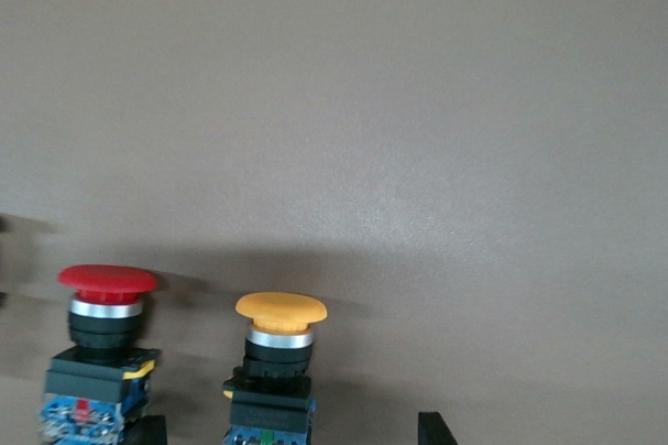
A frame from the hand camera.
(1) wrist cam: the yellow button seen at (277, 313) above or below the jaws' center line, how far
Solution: up: 3.8 cm
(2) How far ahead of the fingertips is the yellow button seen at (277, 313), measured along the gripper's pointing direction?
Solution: around 2.0 cm
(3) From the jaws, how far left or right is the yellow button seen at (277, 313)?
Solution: left: 0.7 cm
